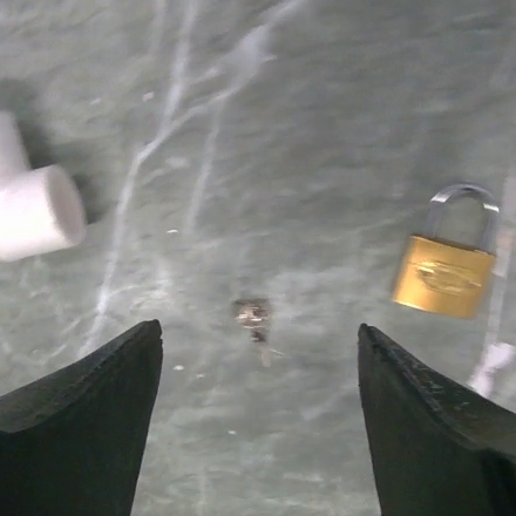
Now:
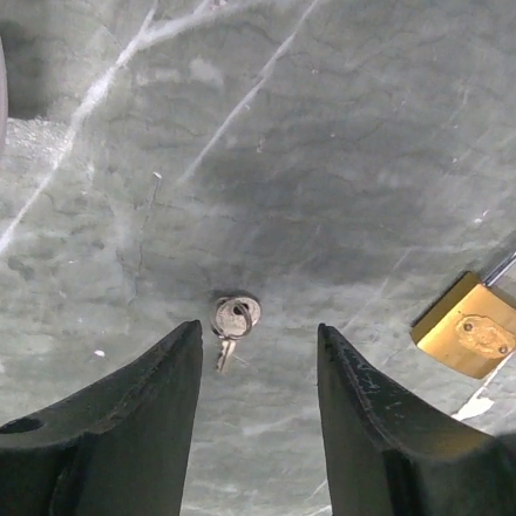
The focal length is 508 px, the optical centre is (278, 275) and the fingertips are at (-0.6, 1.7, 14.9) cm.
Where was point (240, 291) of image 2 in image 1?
[251, 296]
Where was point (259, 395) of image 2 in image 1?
[302, 380]
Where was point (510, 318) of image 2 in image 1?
[459, 257]
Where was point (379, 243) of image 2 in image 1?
[332, 232]
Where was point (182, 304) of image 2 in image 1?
[218, 316]
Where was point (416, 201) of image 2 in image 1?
[343, 194]
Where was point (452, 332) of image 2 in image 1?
[419, 283]
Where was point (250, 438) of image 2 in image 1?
[312, 422]
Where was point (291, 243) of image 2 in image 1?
[271, 251]
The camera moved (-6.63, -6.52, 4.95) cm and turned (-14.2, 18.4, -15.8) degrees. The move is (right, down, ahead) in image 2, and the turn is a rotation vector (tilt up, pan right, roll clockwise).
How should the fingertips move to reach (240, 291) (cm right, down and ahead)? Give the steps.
In image 1: (251, 296)
Lens distortion: small
Without the rotation = (251, 296) rotated by (14.2, -18.4, 15.8) degrees = (90, 133)
Disparity in y = 133 - 291 = -158 px
Pixels from centre = 133 - 275 = -142 px
Depth = (focal length · move down - pixels from centre · move ahead) / disparity = (508 · (-6.52) - (-142) · 4.95) / (-158) = (-3312.16 - (-702.9)) / (-158) = -2609.26 / (-158) = 16.5 cm
Right of the camera = (x - centre x) · depth / focal length = (240 - 278) · 16.5 / 508 = -1.2 cm
Down from the camera = (y - centre y) · depth / focal length = (291 - 275) · 16.5 / 508 = 0.5 cm
Offset = (right, down, depth) - fingertips = (-1.2, 0.5, 16.5) - (-0.6, 1.7, 14.9) = (-0.6, -1.2, 1.6) cm
Is that point where the fingertips would close? no
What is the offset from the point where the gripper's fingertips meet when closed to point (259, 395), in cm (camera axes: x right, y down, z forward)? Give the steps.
In image 1: (302, 380)
Lens distortion: small
Without the rotation = (302, 380) rotated by (14.2, -18.4, 15.8) degrees = (125, 234)
Disparity in y = 234 - 395 = -161 px
Pixels from centre = 234 - 275 = -41 px
Depth = (focal length · move down - pixels from centre · move ahead) / disparity = (508 · (-6.52) - (-41) · 4.95) / (-161) = (-3312.16 - (-202.95)) / (-161) = -3109.21 / (-161) = 19.3 cm
Right of the camera = (x - centre x) · depth / focal length = (259 - 278) · 19.3 / 508 = -0.7 cm
Down from the camera = (y - centre y) · depth / focal length = (395 - 275) · 19.3 / 508 = 4.6 cm
Offset = (right, down, depth) - fingertips = (-0.7, 4.6, 19.3) - (-0.6, 1.7, 14.9) = (-0.1, 2.9, 4.4) cm
Is that point where the fingertips would close? no
